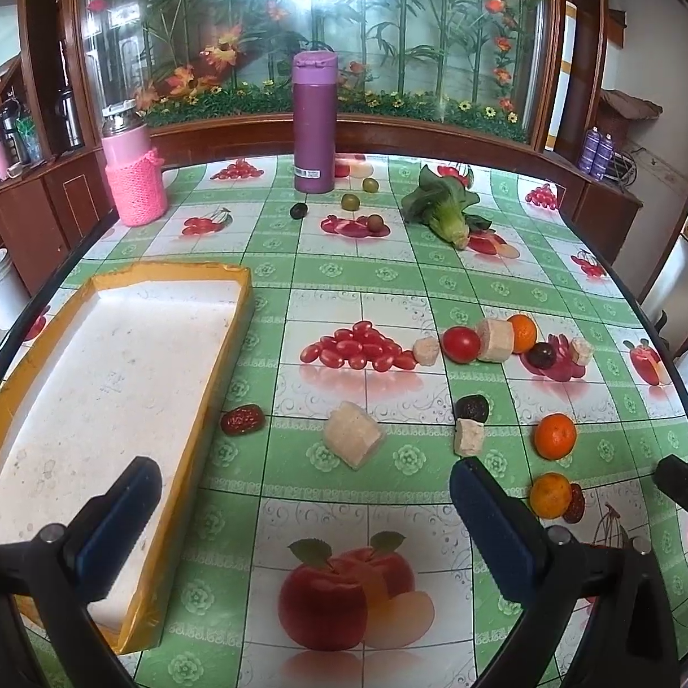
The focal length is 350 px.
To swap the tan cube near (352, 434) and the tomato near (458, 340), which way should someone at the camera slide the tomato near (458, 340), right or left? -> Left
Assuming the lens faces south, is the tan cube near (352, 434) east or west of the tomato near (458, 340)? -> East
